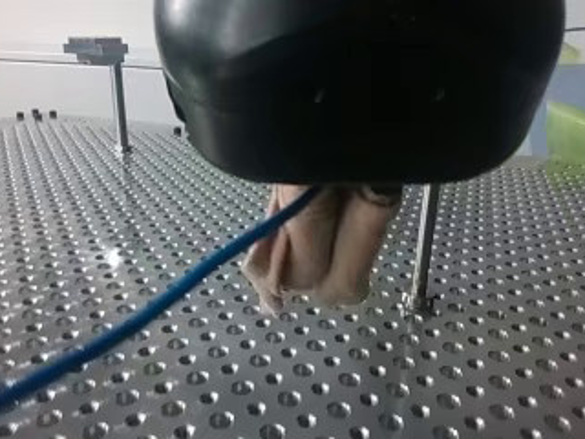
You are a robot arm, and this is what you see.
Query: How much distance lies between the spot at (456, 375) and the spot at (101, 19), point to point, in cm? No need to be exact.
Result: 145 cm
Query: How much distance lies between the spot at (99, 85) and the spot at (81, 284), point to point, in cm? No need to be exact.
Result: 103 cm
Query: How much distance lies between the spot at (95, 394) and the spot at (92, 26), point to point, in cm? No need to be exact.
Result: 143 cm
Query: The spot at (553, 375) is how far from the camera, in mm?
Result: 241 mm
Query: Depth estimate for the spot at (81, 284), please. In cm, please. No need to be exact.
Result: 31 cm
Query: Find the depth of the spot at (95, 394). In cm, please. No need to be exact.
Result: 22 cm
